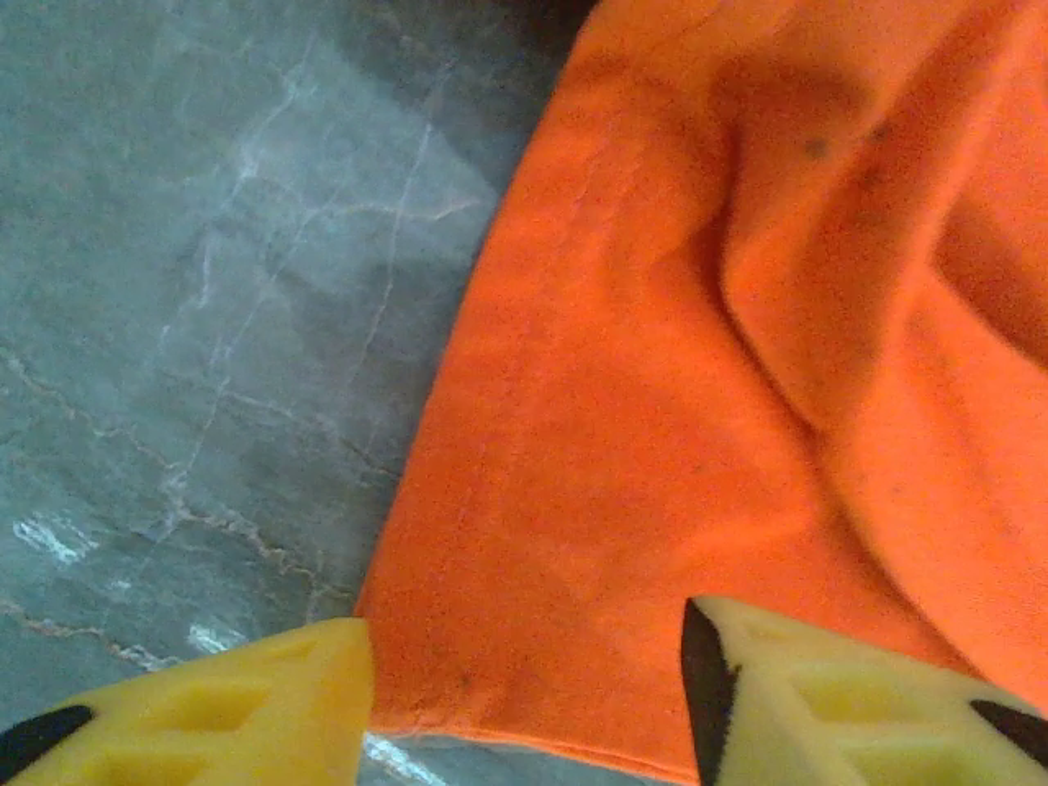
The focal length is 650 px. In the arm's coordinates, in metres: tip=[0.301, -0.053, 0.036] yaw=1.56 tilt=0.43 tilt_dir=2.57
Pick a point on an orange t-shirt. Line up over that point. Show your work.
Orange t-shirt: at (655, 410)
Where the gripper would land: (497, 579)
Offset right in the image ≈ 0.031 m
Offset up in the image ≈ 0.028 m
Image right, in the arm's axes = (cos(yaw), sin(yaw)) = (cos(1.56), sin(1.56)) = (0.011, 1.000)
Image up, in the arm's axes = (-sin(yaw), cos(yaw)) = (-1.000, 0.011)
Move = offset right * image right + offset up * image up = 0.031 * (0.011, 1.000) + 0.028 * (-1.000, 0.011) = (-0.028, 0.031) m
Target = tip + move = (0.301, -0.053) + (-0.028, 0.031) = (0.273, -0.022) m
Distance to move = sqrt((-0.028)^2 + 0.031^2) = 0.042 m
Already lined up (within 0.02 m)? 0.042 >= 0.02, so no
